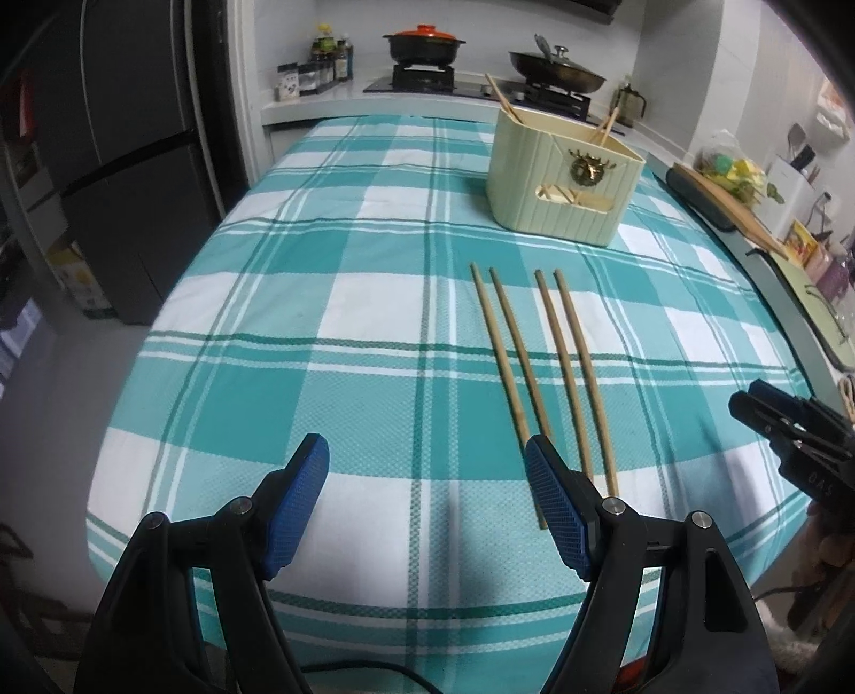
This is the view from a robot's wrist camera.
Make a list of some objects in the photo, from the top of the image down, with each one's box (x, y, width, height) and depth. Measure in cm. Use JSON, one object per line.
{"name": "black gas stove", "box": [364, 65, 261, 71], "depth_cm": 74.0}
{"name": "wooden chopstick", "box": [470, 262, 77, 268], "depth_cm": 20.4}
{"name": "wooden chopstick", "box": [489, 267, 64, 173], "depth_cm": 20.8}
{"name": "wooden chopstick", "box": [554, 269, 65, 227], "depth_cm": 20.4}
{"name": "wooden chopstick", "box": [535, 270, 59, 212], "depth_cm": 21.6}

